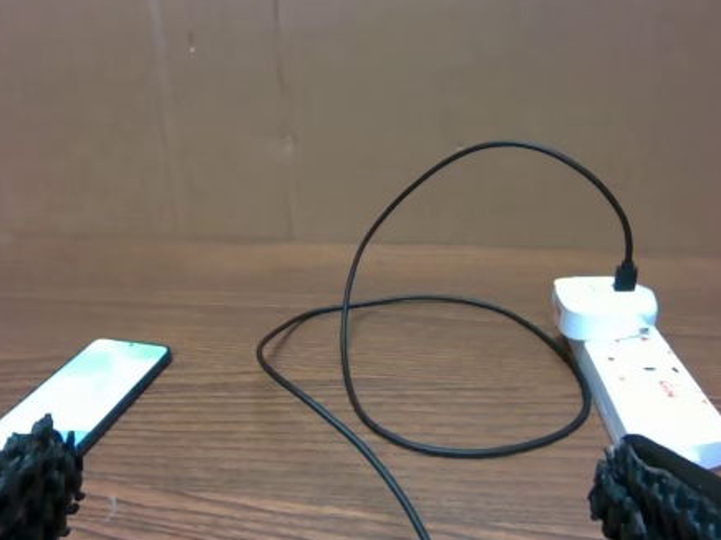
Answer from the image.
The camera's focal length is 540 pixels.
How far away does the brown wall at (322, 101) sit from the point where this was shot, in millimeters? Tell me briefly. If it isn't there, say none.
The brown wall at (322, 101) is at a depth of 586 millimeters.
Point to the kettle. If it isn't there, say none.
none
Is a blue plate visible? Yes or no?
no
